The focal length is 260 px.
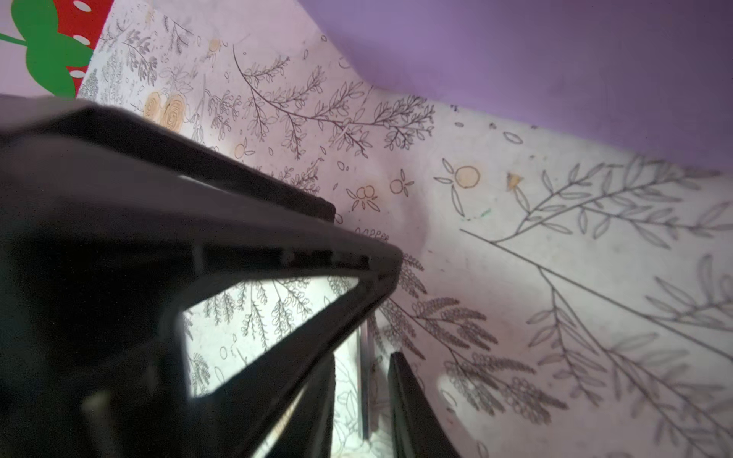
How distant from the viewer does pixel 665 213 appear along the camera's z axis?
0.231ft

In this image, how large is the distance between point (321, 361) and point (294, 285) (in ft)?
0.206

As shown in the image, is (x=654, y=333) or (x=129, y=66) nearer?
(x=654, y=333)

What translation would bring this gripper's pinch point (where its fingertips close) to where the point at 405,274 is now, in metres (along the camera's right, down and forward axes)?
(0.018, -0.032, 0.007)

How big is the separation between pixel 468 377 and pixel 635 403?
0.042 metres

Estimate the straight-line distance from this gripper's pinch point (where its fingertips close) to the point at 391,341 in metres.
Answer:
0.016

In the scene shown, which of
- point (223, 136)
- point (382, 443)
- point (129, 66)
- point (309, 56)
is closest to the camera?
point (382, 443)

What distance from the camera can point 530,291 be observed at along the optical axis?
0.082m

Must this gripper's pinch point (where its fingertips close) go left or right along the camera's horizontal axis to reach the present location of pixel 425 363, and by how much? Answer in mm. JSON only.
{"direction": "right", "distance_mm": 24}

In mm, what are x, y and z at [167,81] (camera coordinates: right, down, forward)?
(-167, -114, 219)

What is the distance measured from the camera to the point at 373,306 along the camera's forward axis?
0.081 meters

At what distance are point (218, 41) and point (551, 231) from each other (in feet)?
0.774

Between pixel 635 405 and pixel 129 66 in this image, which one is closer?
pixel 635 405

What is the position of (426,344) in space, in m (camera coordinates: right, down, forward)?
(0.024, 0.042, 0.095)

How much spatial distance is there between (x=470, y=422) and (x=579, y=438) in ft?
0.094

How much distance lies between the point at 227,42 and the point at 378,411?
231 millimetres

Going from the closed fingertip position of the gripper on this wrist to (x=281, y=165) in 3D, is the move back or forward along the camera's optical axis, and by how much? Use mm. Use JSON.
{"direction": "forward", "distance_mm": 47}

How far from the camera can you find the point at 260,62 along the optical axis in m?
0.163

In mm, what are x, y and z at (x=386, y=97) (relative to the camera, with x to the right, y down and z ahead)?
(11, -54, 117)

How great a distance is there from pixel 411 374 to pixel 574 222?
68 millimetres

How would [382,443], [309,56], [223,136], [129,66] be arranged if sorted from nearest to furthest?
[382,443] < [309,56] < [223,136] < [129,66]

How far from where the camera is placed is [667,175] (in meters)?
0.071

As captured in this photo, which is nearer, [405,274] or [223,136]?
[405,274]

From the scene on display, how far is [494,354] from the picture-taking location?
0.277ft

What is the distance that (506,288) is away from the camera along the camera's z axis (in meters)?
0.085

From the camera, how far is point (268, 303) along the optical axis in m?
0.133

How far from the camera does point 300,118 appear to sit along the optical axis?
140mm
